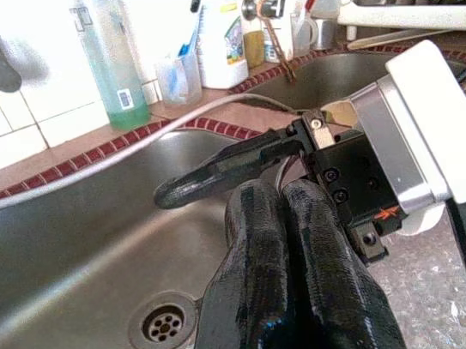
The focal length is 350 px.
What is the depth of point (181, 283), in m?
0.482
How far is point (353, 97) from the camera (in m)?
0.111
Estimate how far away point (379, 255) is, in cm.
15.9
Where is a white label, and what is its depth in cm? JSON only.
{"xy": [125, 98], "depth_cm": 49.1}
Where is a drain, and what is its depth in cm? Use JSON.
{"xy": [163, 323], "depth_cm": 43.5}
